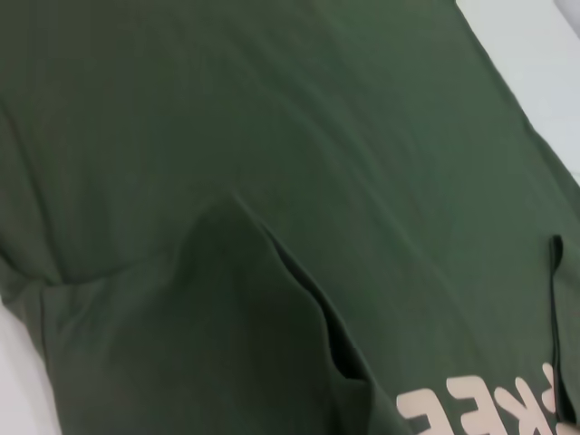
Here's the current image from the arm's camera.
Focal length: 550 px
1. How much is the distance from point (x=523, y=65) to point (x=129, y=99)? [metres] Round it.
roughly 0.51 metres
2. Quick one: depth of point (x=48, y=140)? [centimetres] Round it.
About 27 centimetres from the camera.
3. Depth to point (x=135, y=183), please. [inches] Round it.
It's roughly 11 inches from the lens.
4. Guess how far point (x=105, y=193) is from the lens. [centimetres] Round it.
Roughly 27 centimetres.
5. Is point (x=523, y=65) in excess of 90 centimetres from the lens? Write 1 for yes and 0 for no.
0
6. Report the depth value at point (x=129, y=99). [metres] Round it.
Somewhere near 0.31 metres.
